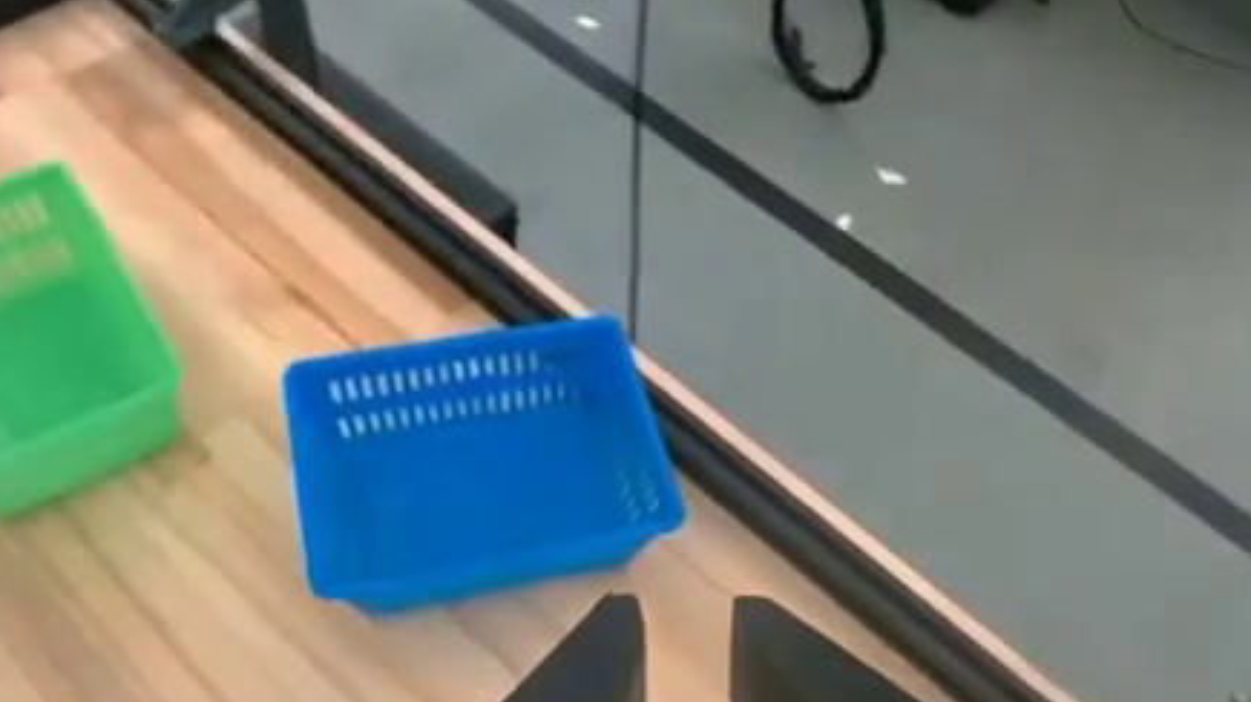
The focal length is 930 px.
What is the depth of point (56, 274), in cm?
47.9
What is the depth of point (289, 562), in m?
0.422
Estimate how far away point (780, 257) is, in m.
1.715
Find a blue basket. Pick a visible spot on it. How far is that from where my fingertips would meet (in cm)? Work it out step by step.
Where the fingertips would meet: pixel (693, 635), depth ≈ 10.9 cm
Blue basket: pixel (481, 467), depth ≈ 45.1 cm
Forward = object depth − fingertip depth = 45.1 − 10.9 = 34.2 cm
Right of the fingertips ≈ -6.9 cm
Down from the fingertips ≈ -2.3 cm
Straight-line distance = √(forward² + right² + down²) = √(34.2² + (-6.9)² + (-2.3)²) = 35.0 cm
